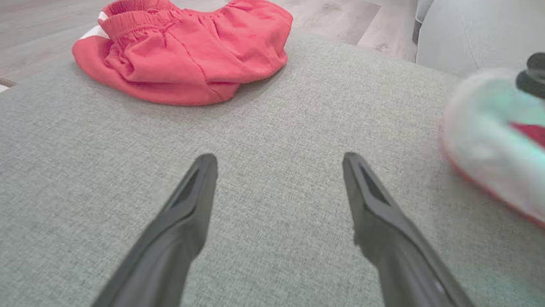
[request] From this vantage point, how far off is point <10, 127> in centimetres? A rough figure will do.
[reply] 21
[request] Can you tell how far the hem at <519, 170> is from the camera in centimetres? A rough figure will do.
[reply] 16
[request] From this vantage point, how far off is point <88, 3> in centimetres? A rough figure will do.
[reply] 130
